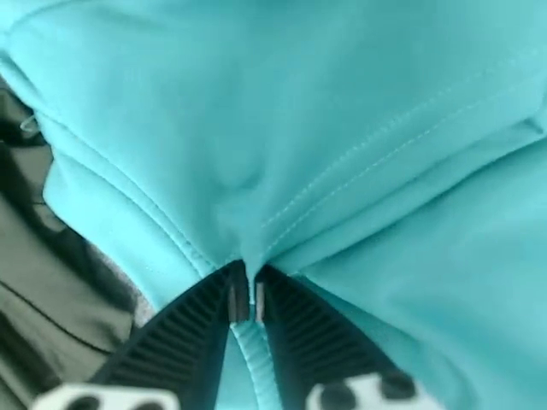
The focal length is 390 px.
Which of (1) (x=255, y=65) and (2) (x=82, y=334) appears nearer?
(1) (x=255, y=65)

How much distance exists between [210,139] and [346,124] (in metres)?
0.039

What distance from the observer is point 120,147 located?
0.110 meters

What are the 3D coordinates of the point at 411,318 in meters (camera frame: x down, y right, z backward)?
(0.037, 0.045, -0.127)

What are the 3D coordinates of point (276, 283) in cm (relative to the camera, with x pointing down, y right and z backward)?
(2.3, 0.1, -11.5)

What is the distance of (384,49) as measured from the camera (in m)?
0.104

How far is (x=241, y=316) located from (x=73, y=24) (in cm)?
9.3

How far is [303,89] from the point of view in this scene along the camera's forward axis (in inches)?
4.20

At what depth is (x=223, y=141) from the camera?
0.366ft

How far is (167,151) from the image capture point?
0.111m

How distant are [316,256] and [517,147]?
67mm

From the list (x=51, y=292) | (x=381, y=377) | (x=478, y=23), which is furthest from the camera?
(x=51, y=292)

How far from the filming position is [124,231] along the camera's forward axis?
118mm

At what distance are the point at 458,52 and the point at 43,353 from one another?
159 millimetres

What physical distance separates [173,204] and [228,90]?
37mm

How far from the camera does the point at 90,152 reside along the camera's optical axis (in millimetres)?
111

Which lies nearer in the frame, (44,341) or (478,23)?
(478,23)

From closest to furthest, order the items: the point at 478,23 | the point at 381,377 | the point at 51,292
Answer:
the point at 381,377, the point at 478,23, the point at 51,292

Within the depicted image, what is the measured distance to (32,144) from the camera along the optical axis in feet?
0.369

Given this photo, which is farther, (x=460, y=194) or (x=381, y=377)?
(x=460, y=194)

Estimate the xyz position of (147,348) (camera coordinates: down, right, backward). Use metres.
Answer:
(0.032, -0.029, -0.088)

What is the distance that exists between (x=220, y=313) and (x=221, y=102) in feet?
0.192

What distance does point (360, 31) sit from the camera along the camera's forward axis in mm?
102
